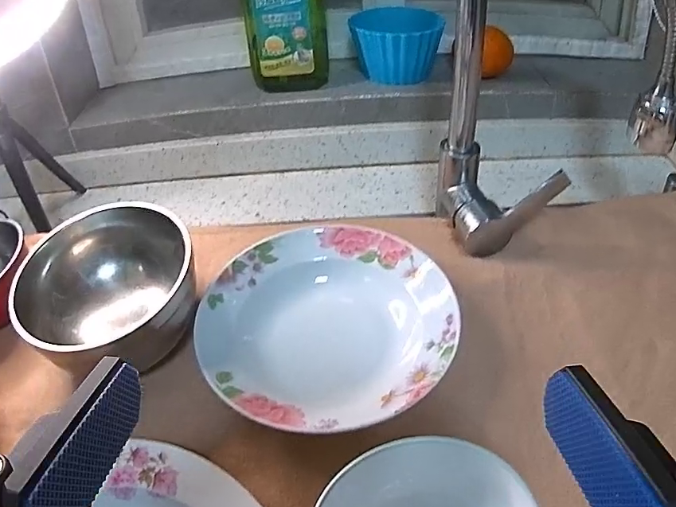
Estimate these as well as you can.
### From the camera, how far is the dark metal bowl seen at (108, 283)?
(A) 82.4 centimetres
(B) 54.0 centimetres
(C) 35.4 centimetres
(C) 35.4 centimetres

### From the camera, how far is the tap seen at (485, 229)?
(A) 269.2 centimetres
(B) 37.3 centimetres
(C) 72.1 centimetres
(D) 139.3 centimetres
(B) 37.3 centimetres

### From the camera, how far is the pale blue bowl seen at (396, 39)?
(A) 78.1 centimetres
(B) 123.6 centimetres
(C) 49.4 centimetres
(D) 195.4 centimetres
(C) 49.4 centimetres

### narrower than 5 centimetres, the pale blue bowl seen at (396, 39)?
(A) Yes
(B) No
(B) No

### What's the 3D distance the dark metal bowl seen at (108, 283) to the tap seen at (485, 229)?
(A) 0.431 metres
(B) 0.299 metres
(B) 0.299 metres

